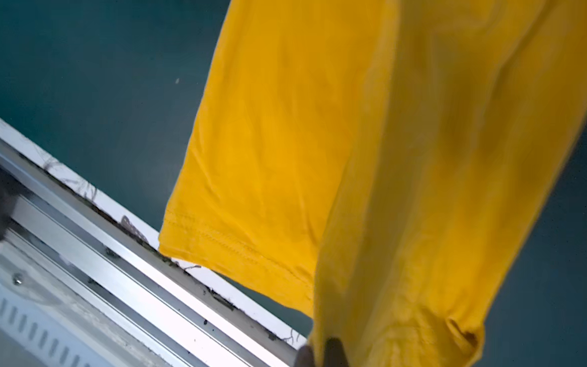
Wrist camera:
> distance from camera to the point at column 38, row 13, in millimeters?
approximately 246 mm
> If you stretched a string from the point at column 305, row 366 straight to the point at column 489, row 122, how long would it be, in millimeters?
approximately 160 mm
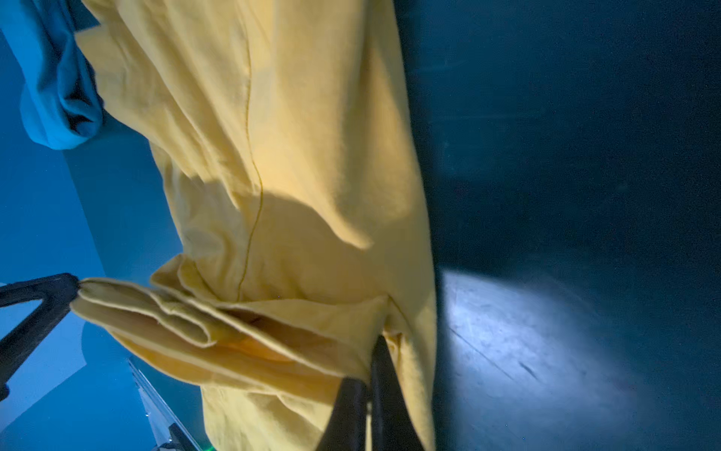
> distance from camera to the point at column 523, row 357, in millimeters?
approximately 94 mm
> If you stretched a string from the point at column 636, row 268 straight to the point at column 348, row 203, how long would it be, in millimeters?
approximately 89 mm
